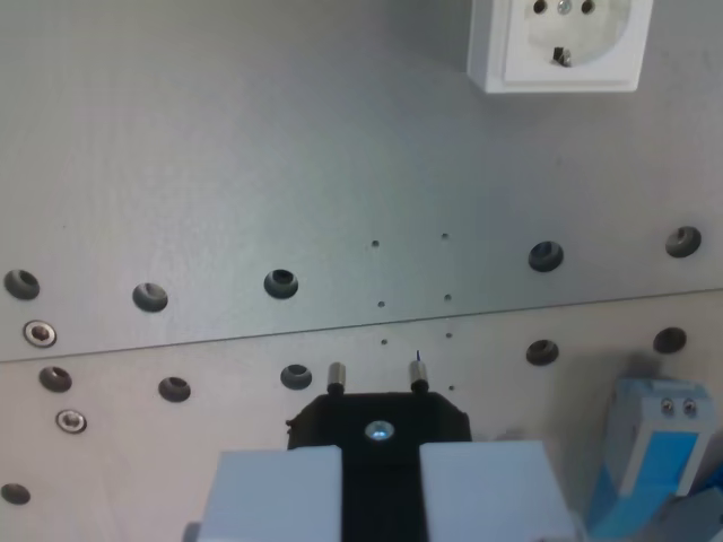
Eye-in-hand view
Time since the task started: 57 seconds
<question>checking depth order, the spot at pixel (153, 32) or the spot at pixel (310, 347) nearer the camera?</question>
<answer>Of the spot at pixel (153, 32) and the spot at pixel (310, 347), the lower depth value goes to the spot at pixel (153, 32).</answer>
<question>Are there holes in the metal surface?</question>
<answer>Yes, the metal surface has several holes.</answer>
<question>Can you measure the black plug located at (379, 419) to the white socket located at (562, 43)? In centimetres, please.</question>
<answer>The direct distance between the black plug located at (379, 419) and the white socket located at (562, 43) works out to 21.4 centimetres.</answer>
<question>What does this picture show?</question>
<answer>A gripper with pale jaws holds a black two-pin plug over a metal surface with holes, with a white socket at the top and a blue and white object at the lower right.</answer>
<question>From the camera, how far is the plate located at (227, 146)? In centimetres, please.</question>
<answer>The depth of the plate located at (227, 146) is 33.1 centimetres.</answer>
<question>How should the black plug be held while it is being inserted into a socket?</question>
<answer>By its body, keeping the pins clear</answer>
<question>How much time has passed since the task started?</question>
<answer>57 seconds</answer>
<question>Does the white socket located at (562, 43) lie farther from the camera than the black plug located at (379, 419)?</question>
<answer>yes</answer>
